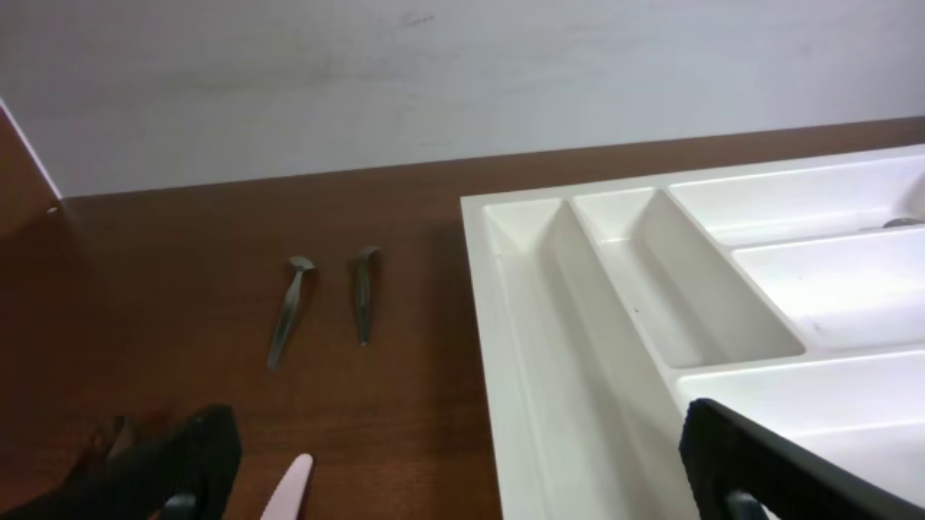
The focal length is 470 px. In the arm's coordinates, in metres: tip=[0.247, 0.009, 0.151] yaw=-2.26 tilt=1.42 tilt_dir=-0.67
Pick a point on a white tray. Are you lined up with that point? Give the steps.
White tray: at (720, 283)
Where the gripper would land if lowered straight down: below the picture
Error right in the picture ≈ 0.166 m
Error up in the picture ≈ 0.198 m
Picture right, in the arm's axes = (cos(yaw), sin(yaw)) = (cos(-2.26), sin(-2.26)) = (-0.636, -0.772)
Picture up, in the arm's axes = (-sin(yaw), cos(yaw)) = (0.772, -0.636)
Move = error right × picture right + error up × picture up = 0.166 × (-0.636, -0.772) + 0.198 × (0.772, -0.636) = (0.047, -0.254) m
Target = tip + move = (0.247, 0.009) + (0.047, -0.254) = (0.294, -0.245) m
Distance to move = √(0.047² + (-0.254)²) = 0.258 m
Lined up (within 0.02 m)? 0.258 ≥ 0.02, so no
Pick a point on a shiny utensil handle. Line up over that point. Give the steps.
Shiny utensil handle: at (291, 304)
Where the gripper would land if lowered straight down: below the picture
Error right in the picture ≈ -0.161 m
Error up in the picture ≈ 0.244 m
Picture right, in the arm's axes = (cos(yaw), sin(yaw)) = (cos(-2.26), sin(-2.26)) = (-0.636, -0.772)
Picture up, in the arm's axes = (-sin(yaw), cos(yaw)) = (0.772, -0.636)
Move = error right × picture right + error up × picture up = -0.161 × (-0.636, -0.772) + 0.244 × (0.772, -0.636) = (0.291, -0.031) m
Target = tip + move = (0.247, 0.009) + (0.291, -0.031) = (0.538, -0.022) m
Distance to move = √(0.291² + (-0.031)²) = 0.293 m
Lined up before the move (within 0.02 m)? 0.293 ≥ 0.02, so no
